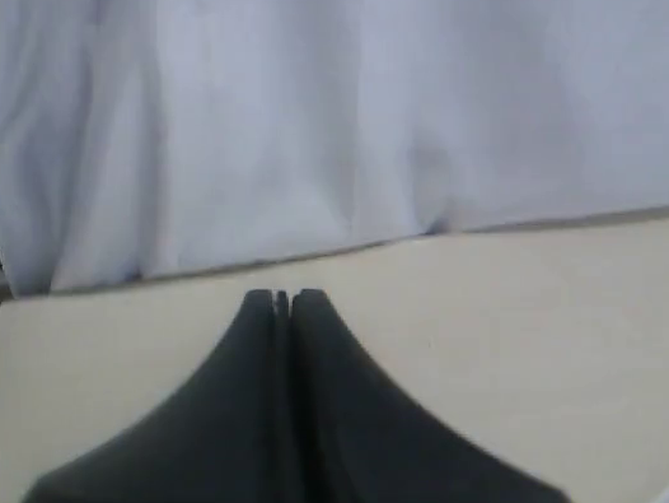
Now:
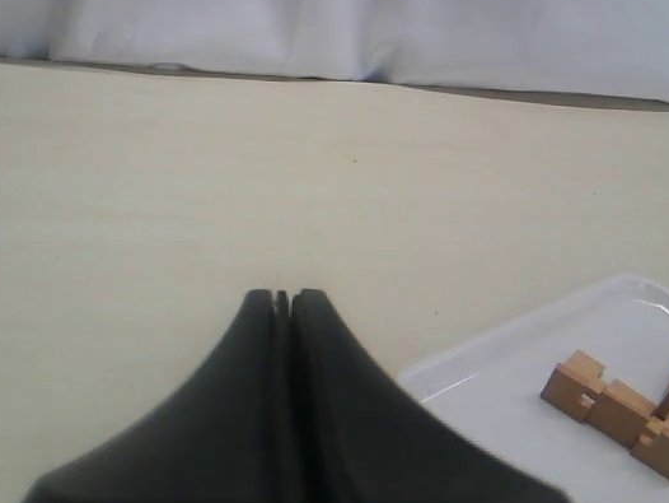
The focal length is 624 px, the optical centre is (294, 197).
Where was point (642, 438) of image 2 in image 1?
out of view
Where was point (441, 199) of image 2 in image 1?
[519, 377]
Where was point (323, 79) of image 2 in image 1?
[384, 242]
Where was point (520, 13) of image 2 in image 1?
[563, 151]
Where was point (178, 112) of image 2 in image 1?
hidden
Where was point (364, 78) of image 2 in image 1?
[423, 232]
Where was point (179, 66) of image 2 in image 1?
[255, 261]
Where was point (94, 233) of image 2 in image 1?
hidden
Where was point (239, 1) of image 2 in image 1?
[297, 198]
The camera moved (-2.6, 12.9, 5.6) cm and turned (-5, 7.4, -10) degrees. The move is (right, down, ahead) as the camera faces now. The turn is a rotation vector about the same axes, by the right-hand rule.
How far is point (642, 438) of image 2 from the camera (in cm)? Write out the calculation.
Same point in image 1: out of view, so can't triangulate
Depth by eye ≈ 32.6 cm
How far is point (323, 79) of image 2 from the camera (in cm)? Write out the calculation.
Same point in image 1: (384, 242)
Lens distortion: small
With the camera's turn undone = (384, 242) rotated by (5, -7.4, 10) degrees = (299, 195)
Disparity in y = 195 − 79 = 116 px
Pixels from centre = 195 − 197 = -2 px
Depth = (focal length × move down − pixels from centre × move ahead) ÷ disparity = (624 × 12.9 − (-2) × 5.6) ÷ 116 = (8049.6 − (-11.2)) ÷ 116 = 8060.8 ÷ 116 = 69.5 cm
